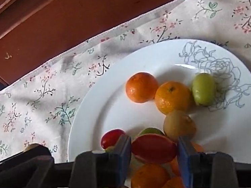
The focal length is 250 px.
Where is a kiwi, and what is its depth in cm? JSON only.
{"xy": [179, 124], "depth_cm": 20.5}
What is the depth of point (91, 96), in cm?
29.4
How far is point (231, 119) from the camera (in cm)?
20.7
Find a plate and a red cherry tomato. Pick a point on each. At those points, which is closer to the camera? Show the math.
Plate: at (102, 111), depth ≈ 28.1 cm
Red cherry tomato: at (154, 149), depth ≈ 13.2 cm
Comparison: 13.2 < 28.1
Closer to the camera: red cherry tomato
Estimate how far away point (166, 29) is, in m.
0.32
